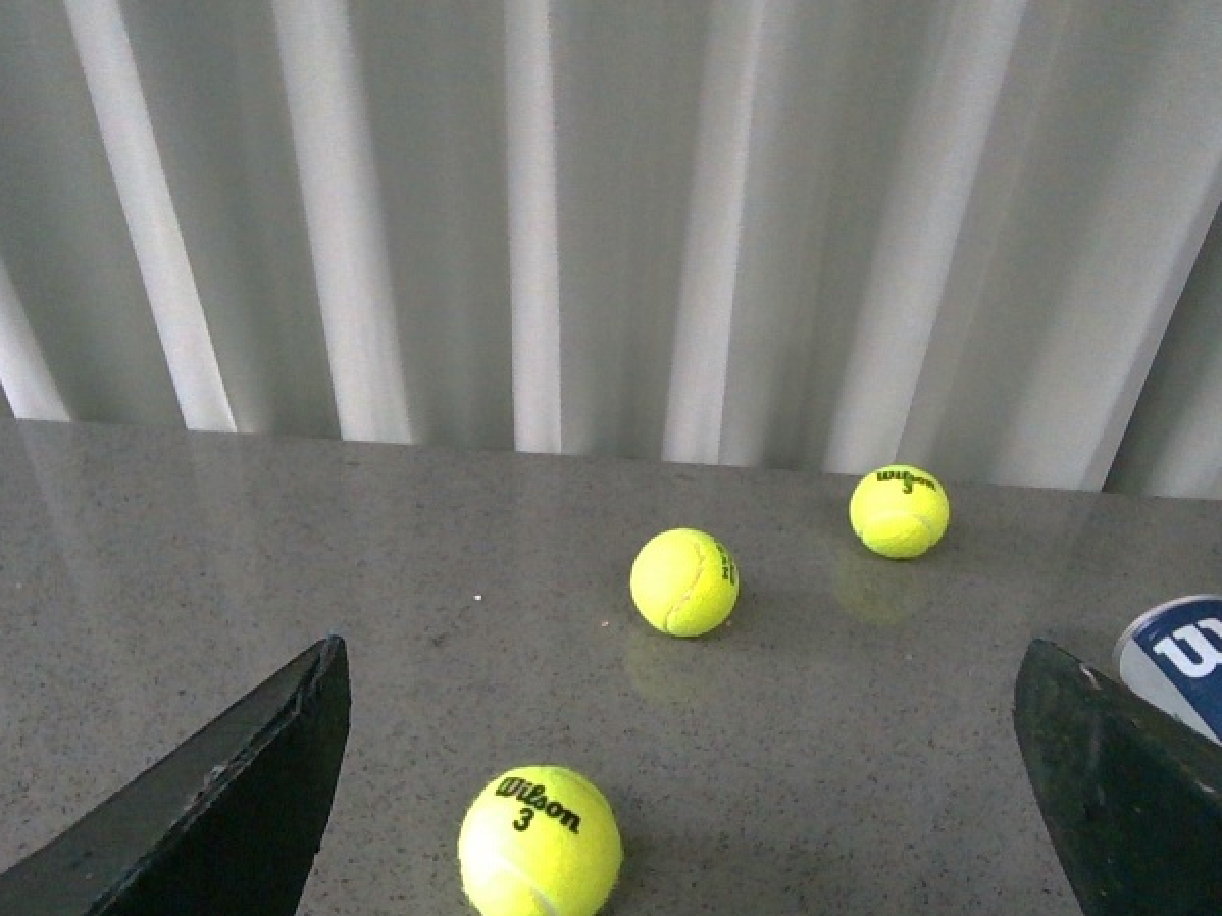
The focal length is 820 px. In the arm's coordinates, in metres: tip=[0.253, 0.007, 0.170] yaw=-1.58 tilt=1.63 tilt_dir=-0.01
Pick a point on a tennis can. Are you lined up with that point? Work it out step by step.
Tennis can: at (1194, 662)
Going straight down, the gripper lands: below the picture
Error right in the picture: about 0.287 m
Error up in the picture: about 0.236 m
Picture right, in the arm's axes = (cos(yaw), sin(yaw)) = (cos(-1.58), sin(-1.58)) = (-0.009, -1.000)
Picture up, in the arm's axes = (-sin(yaw), cos(yaw)) = (1.000, -0.009)
Move = error right * picture right + error up * picture up = 0.287 * (-0.009, -1.000) + 0.236 * (1.000, -0.009) = (0.233, -0.289) m
Target = tip + move = (0.253, 0.007) + (0.233, -0.289) = (0.486, -0.282) m
Distance to move = sqrt(0.233^2 + (-0.289)^2) = 0.371 m
Lined up (within 0.02 m)? 0.371 >= 0.02, so no
